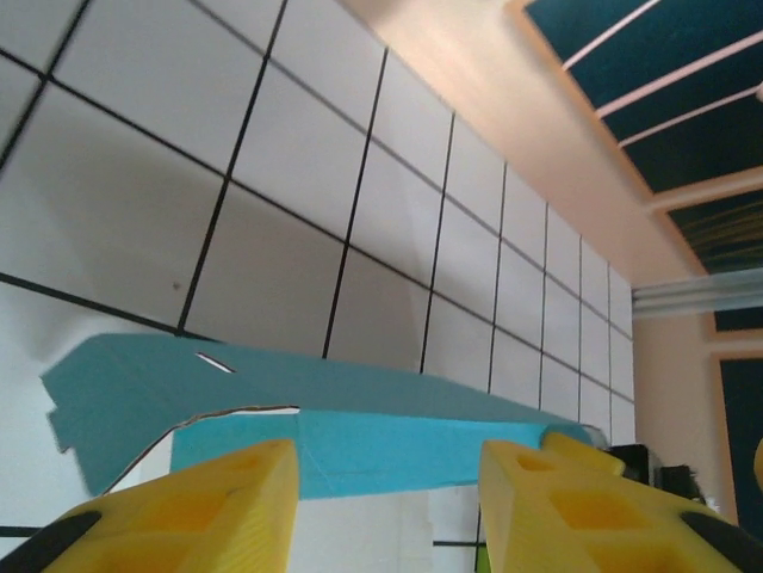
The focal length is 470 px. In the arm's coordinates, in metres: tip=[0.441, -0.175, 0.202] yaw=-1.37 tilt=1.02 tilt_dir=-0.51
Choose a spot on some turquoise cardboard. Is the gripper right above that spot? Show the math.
Turquoise cardboard: pixel (123, 390)
Going straight down, the gripper lands at: (245, 446)
Offset right in the image ≈ -0.021 m
Offset up in the image ≈ 0.014 m
Image right, in the arm's axes = (cos(yaw), sin(yaw)) = (cos(-1.37), sin(-1.37)) = (0.199, -0.980)
Image up, in the arm's axes = (-sin(yaw), cos(yaw)) = (0.980, 0.199)
Move = offset right × image right + offset up × image up = -0.021 × (0.199, -0.980) + 0.014 × (0.980, 0.199) = (0.010, 0.023) m
Target = tip + move = (0.441, -0.175) + (0.010, 0.023) = (0.451, -0.152) m
Length of the move = √(0.010² + 0.023²) = 0.025 m
Lined up (within 0.02 m)? 0.025 ≥ 0.02, so no
